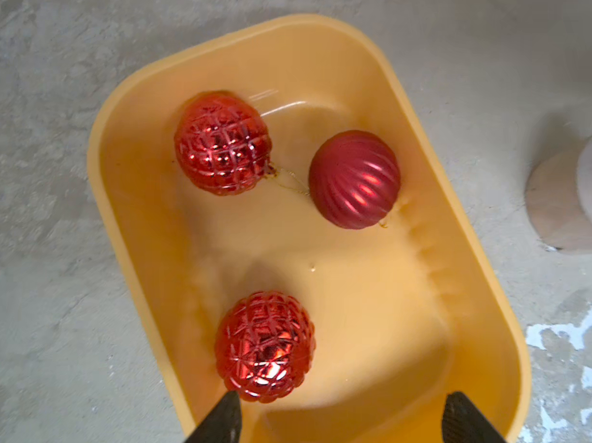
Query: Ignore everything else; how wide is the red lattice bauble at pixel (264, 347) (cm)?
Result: 5.2
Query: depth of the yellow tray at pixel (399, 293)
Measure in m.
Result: 0.229
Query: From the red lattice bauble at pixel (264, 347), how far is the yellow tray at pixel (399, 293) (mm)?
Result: 101
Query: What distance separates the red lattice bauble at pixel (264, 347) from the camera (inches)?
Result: 6.7
